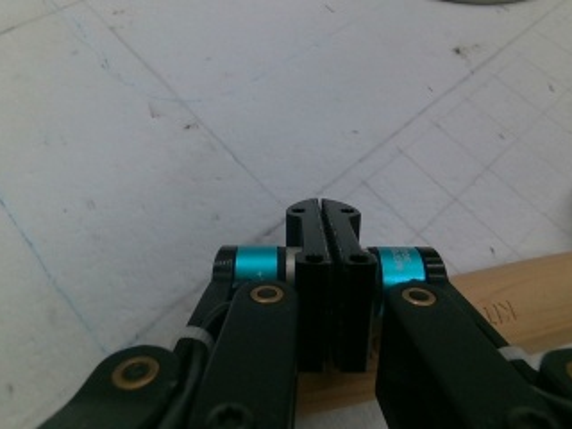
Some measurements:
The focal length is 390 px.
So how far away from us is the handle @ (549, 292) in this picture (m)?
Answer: 0.095m.
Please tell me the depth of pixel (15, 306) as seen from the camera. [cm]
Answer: It's about 10.2cm away.
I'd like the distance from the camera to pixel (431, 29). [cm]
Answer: Looks like 17.0cm.
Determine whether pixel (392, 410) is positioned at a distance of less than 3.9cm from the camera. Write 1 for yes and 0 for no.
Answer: 0
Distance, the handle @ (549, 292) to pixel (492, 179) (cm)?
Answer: Approximately 5.2cm.
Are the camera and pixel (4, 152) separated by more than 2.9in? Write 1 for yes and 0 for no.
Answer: 1
